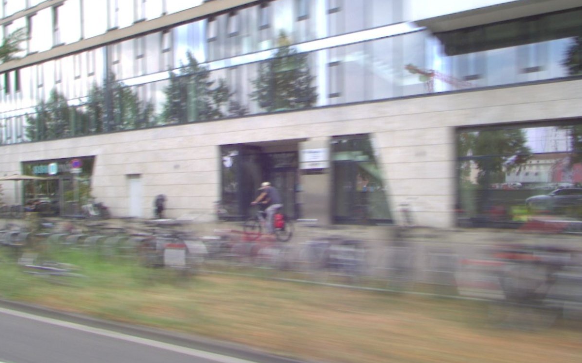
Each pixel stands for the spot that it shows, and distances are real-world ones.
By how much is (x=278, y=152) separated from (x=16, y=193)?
20.6 m

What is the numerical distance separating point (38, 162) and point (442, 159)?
87.0ft

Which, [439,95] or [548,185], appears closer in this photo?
[548,185]

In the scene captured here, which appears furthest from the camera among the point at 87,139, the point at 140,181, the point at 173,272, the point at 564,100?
the point at 87,139

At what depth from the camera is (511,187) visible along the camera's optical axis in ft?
79.4

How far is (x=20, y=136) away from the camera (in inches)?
1296

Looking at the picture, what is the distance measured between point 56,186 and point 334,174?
1999 centimetres

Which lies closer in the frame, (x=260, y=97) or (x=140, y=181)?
(x=260, y=97)

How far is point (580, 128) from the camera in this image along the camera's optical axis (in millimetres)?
17166

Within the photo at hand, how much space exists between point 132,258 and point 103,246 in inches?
33.5

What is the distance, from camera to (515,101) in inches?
655

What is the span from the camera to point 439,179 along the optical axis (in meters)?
17.9

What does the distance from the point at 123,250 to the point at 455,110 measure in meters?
12.9

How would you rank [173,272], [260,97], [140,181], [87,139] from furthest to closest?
[87,139] → [140,181] → [260,97] → [173,272]

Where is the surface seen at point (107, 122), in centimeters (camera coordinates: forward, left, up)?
(2818, 1092, 341)

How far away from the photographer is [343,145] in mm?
21785

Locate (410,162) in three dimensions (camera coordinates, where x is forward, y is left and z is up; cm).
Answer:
(1849, -459, 70)

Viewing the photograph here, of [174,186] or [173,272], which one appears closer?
[173,272]

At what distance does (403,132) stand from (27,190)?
89.0 ft

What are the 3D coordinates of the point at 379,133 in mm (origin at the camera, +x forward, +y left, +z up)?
(19117, -3508, 1842)

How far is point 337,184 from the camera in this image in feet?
68.8

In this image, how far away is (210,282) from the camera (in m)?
7.68

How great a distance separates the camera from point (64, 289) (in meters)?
7.01
